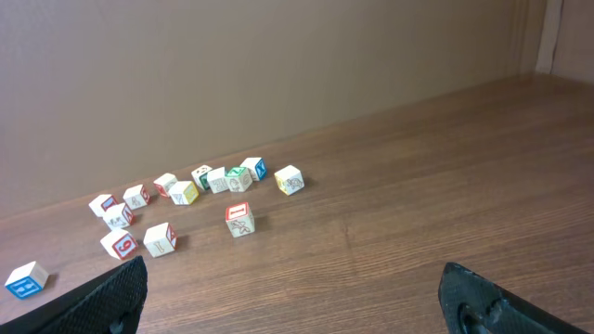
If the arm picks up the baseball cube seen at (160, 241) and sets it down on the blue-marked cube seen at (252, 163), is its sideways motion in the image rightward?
yes
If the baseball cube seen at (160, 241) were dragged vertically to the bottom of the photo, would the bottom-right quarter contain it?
no
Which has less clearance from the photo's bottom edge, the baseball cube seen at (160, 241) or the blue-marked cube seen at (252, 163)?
the baseball cube
